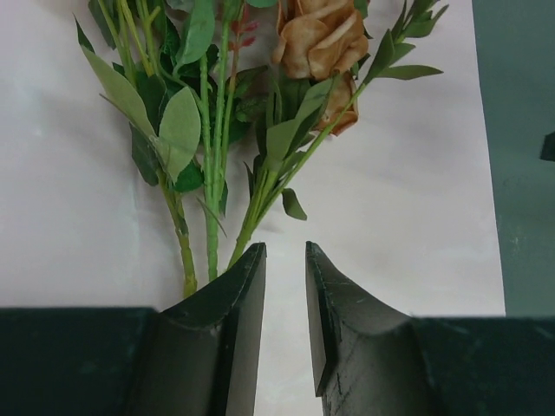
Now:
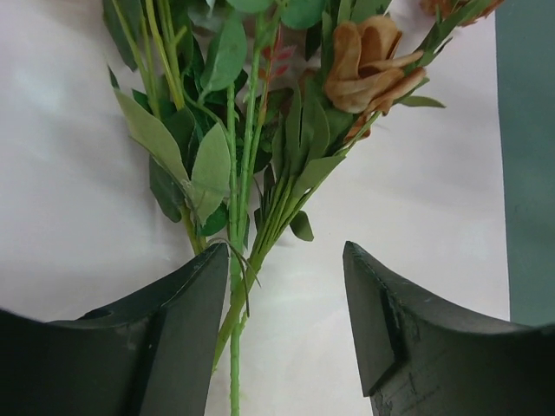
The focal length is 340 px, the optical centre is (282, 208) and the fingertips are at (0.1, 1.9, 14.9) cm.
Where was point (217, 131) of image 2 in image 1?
[185, 94]
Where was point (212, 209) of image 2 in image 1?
[182, 166]
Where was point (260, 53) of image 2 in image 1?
[228, 26]
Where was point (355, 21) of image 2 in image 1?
out of view
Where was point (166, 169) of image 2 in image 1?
[138, 128]
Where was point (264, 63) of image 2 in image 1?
[232, 36]
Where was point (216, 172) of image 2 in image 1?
[185, 132]
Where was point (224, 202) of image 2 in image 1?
[197, 165]
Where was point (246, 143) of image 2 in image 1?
[218, 110]
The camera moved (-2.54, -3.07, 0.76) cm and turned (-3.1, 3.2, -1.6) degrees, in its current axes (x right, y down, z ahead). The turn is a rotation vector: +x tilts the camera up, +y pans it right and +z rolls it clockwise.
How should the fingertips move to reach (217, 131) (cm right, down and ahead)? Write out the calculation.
Same point in image 1: (185, 94)
Lens distortion: small
Without the rotation = (185, 94) rotated by (3.1, -3.2, 1.6) degrees = (166, 68)
Disparity in y = 68 - 131 = -63 px
Pixels from centre = 68 - 208 = -140 px
Depth = (focal length · move down - pixels from centre · move ahead) / disparity = (340 · (-3.07) - (-140) · 0.76) / (-63) = (-1043.8 - (-106.4)) / (-63) = -937.4 / (-63) = 14.9 cm
Right of the camera = (x - centre x) · depth / focal length = (217 - 282) · 14.9 / 340 = -2.8 cm
Down from the camera = (y - centre y) · depth / focal length = (131 - 208) · 14.9 / 340 = -3.4 cm
From the fingertips = (right, down, depth) - fingertips = (-2.8, -3.4, 14.9) - (0.1, 1.9, 14.9) = (-2.9, -5.3, 0.0) cm
Between the fingers? no
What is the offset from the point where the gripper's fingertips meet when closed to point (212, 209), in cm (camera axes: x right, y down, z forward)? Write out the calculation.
Same point in image 1: (182, 166)
Lens distortion: small
Without the rotation = (182, 166) rotated by (3.1, -3.2, 1.6) degrees = (162, 143)
Disparity in y = 143 - 209 = -66 px
Pixels from centre = 143 - 208 = -65 px
Depth = (focal length · move down - pixels from centre · move ahead) / disparity = (340 · (-3.07) - (-65) · 0.76) / (-66) = (-1043.8 - (-49.4)) / (-66) = -994.4 / (-66) = 15.1 cm
Right of the camera = (x - centre x) · depth / focal length = (212 - 282) · 15.1 / 340 = -3.1 cm
Down from the camera = (y - centre y) · depth / focal length = (209 - 208) · 15.1 / 340 = 0.0 cm
From the fingertips = (right, down, depth) - fingertips = (-3.1, 0.0, 15.1) - (0.1, 1.9, 14.9) = (-3.2, -1.9, 0.2) cm
Between the fingers? maybe
